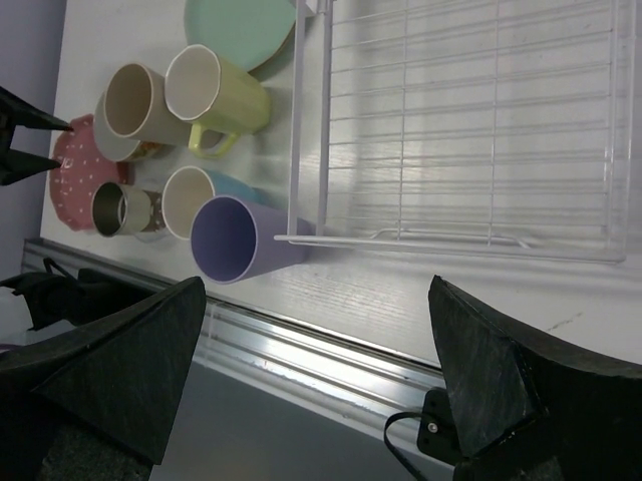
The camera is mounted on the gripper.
Which way should the yellow cup located at (222, 92) slide to get farther from the centre of the photo, left or right?
=> Left
Sliding a ruler held flat across the picture from its top edge downward, which of the yellow cup located at (222, 92) or the lavender cup located at (235, 248) does the ruler reach first?
=> The yellow cup
In a y-up frame laid over the photo, is the y component of the offset vector from the yellow cup located at (222, 92) toward the lavender cup located at (235, 248) positive or negative?
=> Negative
